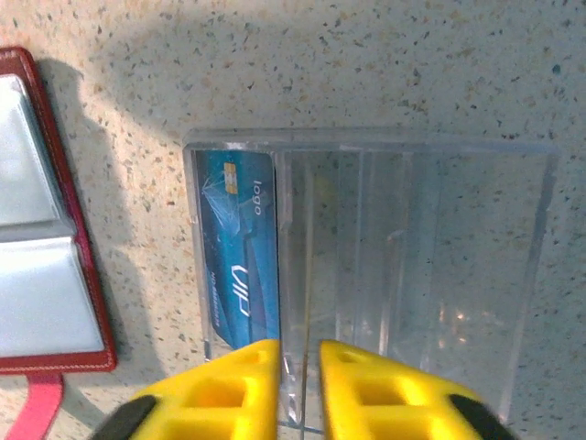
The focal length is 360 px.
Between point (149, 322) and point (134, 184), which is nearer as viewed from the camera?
point (134, 184)

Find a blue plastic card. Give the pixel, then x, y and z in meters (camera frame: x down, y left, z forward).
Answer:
(240, 247), at (0.009, 0.020, 0.134)

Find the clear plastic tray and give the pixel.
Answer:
(366,141)

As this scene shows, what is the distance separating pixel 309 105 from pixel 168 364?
15.2 cm

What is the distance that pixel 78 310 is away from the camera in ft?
0.579

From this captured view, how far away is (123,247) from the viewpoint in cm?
17.5

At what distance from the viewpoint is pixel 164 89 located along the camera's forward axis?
151 millimetres

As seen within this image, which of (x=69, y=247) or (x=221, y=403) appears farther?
(x=69, y=247)

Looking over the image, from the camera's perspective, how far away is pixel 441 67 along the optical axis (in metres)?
0.138

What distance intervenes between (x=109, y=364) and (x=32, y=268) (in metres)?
0.062

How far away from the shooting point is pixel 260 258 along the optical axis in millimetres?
125

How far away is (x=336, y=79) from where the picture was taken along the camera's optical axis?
0.470 feet

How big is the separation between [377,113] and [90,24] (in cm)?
12.4

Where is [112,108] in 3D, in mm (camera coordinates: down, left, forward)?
(-50, 80, 155)

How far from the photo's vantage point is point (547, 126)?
0.461 feet

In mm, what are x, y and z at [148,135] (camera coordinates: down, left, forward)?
(-39, 64, 157)

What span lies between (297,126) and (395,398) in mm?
111

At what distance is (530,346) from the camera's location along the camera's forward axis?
16.9cm

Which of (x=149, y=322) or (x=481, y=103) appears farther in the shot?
(x=149, y=322)
